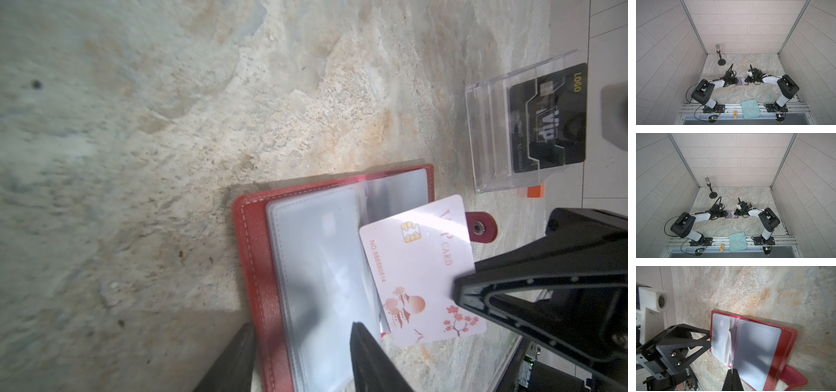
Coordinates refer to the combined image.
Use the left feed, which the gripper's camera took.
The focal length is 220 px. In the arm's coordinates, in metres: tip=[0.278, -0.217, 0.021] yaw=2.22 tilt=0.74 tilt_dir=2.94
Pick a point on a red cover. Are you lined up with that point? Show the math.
Red cover: pixel (254, 265)
Where the gripper would land if it went straight down: (287, 323)
Offset right in the picture ≈ -0.016 m
Offset up in the picture ≈ 0.028 m
Picture right, in the arm's axes = (cos(yaw), sin(yaw)) = (cos(2.22), sin(2.22)) = (-0.605, 0.797)
Picture up, in the arm's axes = (-sin(yaw), cos(yaw)) = (-0.797, -0.605)
Move = offset right × picture right + offset up × picture up = -0.016 × (-0.605, 0.797) + 0.028 × (-0.797, -0.605) = (-0.013, -0.030) m
Goal = tip + move = (0.278, -0.217) + (-0.013, -0.030) = (0.265, -0.247) m
Length of the move = √((-0.013)² + (-0.030)²) = 0.033 m
Lined up (within 0.02 m)? 0.033 ≥ 0.02, so no
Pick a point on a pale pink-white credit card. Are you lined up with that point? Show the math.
Pale pink-white credit card: pixel (418, 265)
Where the gripper would land if it went straight down: (287, 323)
Offset right in the picture ≈ 0.082 m
Offset up in the picture ≈ 0.018 m
Picture right, in the arm's axes = (cos(yaw), sin(yaw)) = (cos(2.22), sin(2.22)) = (-0.605, 0.797)
Picture up, in the arm's axes = (-sin(yaw), cos(yaw)) = (-0.797, -0.605)
Move = offset right × picture right + offset up × picture up = 0.082 × (-0.605, 0.797) + 0.018 × (-0.797, -0.605) = (-0.064, 0.054) m
Goal = tip + move = (0.278, -0.217) + (-0.064, 0.054) = (0.214, -0.163) m
Length of the move = √((-0.064)² + 0.054²) = 0.084 m
Lined up (within 0.02 m)? 0.084 ≥ 0.02, so no
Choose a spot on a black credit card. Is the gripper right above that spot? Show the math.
Black credit card: pixel (547, 119)
Where the gripper would land if it went straight down: (287, 323)
Offset right in the picture ≈ 0.269 m
Offset up in the picture ≈ 0.133 m
Picture right, in the arm's axes = (cos(yaw), sin(yaw)) = (cos(2.22), sin(2.22)) = (-0.605, 0.797)
Picture up, in the arm's axes = (-sin(yaw), cos(yaw)) = (-0.797, -0.605)
Move = offset right × picture right + offset up × picture up = 0.269 × (-0.605, 0.797) + 0.133 × (-0.797, -0.605) = (-0.269, 0.134) m
Goal = tip + move = (0.278, -0.217) + (-0.269, 0.134) = (0.009, -0.083) m
Length of the move = √((-0.269)² + 0.134²) = 0.301 m
Lined up (within 0.02 m)? 0.301 ≥ 0.02, so no
